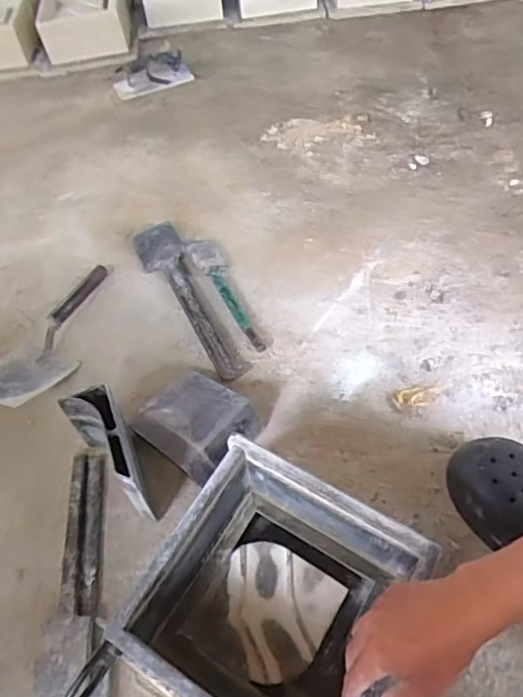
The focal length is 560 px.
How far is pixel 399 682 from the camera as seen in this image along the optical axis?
0.45 metres

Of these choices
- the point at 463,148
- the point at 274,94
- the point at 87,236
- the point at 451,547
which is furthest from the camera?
the point at 274,94

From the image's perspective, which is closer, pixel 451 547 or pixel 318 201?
pixel 451 547

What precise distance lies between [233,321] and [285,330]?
7.9 centimetres

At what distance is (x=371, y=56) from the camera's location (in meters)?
1.29

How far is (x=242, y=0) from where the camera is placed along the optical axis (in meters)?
1.34

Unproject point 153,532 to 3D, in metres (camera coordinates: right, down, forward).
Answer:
(-0.131, 0.223, 0.678)

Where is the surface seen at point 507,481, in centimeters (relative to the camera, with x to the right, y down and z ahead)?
(27.4, 14.8, 62.2)

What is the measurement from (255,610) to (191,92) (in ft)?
3.49

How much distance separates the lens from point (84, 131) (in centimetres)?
119.8

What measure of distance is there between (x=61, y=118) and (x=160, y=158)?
330 mm

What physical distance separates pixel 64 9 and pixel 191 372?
1.09m

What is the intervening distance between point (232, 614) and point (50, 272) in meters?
0.62

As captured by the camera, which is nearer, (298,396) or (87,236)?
(298,396)

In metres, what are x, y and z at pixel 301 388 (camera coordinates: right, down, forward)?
(0.055, 0.055, 0.773)

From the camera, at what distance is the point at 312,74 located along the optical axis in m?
1.25

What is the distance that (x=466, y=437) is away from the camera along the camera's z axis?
73.1 centimetres

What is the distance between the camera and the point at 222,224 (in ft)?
3.12

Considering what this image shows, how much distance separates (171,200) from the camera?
0.99 meters

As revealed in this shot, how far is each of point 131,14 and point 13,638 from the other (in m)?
1.41

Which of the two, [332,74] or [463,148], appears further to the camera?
[332,74]

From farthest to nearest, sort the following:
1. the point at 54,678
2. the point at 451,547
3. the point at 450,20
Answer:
the point at 450,20, the point at 451,547, the point at 54,678

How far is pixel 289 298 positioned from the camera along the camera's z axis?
2.833ft
